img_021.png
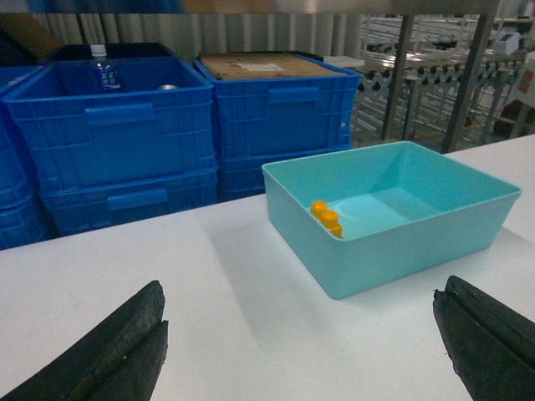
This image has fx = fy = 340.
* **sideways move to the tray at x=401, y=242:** right by 146 millimetres
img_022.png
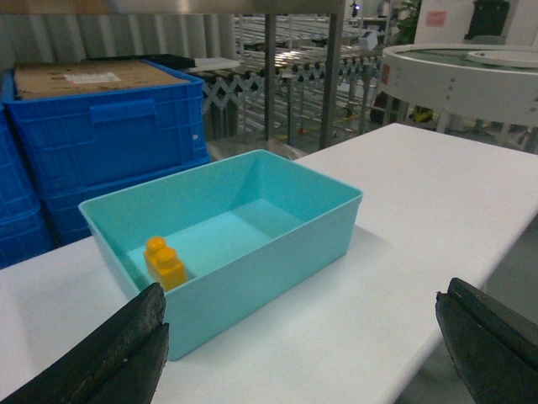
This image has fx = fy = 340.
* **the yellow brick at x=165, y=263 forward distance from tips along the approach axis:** 252 millimetres
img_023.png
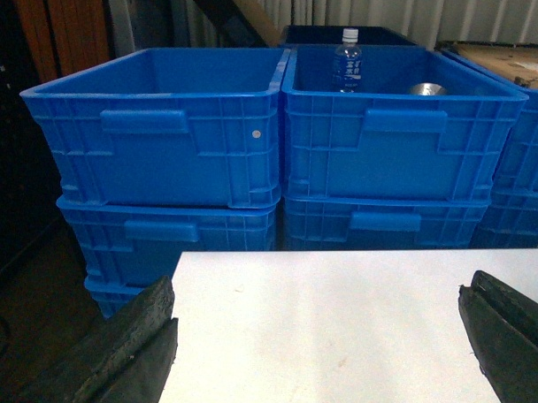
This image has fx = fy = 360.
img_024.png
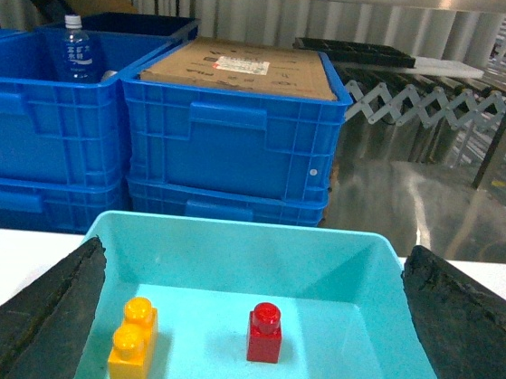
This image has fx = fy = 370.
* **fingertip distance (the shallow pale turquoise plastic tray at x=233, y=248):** 317 millimetres
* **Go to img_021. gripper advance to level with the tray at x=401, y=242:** 254 millimetres
